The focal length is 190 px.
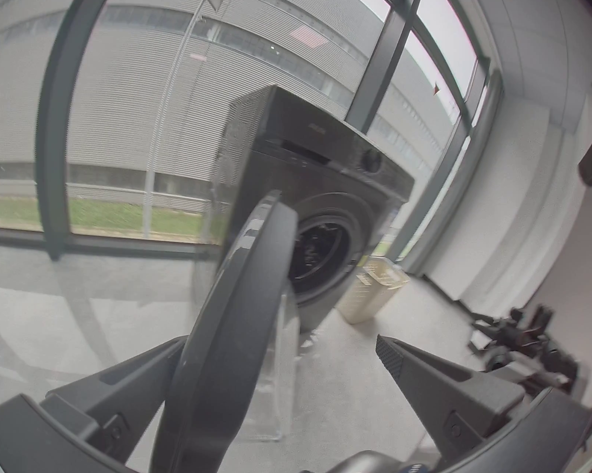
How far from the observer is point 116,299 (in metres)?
0.584

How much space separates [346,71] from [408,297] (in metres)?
1.954

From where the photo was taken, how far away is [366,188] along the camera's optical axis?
1.627 feet

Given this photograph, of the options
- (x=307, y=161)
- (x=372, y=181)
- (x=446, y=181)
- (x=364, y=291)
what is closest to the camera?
(x=307, y=161)

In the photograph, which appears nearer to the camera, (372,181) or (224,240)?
(224,240)

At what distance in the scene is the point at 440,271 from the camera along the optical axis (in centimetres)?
216.7

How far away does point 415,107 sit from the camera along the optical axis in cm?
120.7

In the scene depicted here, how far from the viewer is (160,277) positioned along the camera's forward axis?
2.637 feet

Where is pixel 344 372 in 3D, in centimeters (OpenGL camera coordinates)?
(23.8, -63.6, -77.1)

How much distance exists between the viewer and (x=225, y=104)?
0.744 metres

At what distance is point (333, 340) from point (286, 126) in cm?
98.2

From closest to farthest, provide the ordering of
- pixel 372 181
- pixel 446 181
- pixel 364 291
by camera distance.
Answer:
pixel 372 181, pixel 364 291, pixel 446 181

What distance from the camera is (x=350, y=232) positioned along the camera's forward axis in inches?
23.28

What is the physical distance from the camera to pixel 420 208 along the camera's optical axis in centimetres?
200.3

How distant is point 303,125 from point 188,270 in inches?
36.60

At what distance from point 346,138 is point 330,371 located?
2.954 feet

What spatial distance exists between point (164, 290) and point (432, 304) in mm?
2456

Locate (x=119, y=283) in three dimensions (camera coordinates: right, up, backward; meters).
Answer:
(-0.802, -0.210, -0.653)

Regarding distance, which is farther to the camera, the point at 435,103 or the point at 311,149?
the point at 435,103

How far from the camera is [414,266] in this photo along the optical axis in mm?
2282

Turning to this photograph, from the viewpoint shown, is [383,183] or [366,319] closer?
[383,183]

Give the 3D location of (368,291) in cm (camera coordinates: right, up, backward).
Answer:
(39.4, -29.3, -98.5)

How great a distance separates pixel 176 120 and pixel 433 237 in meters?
2.663
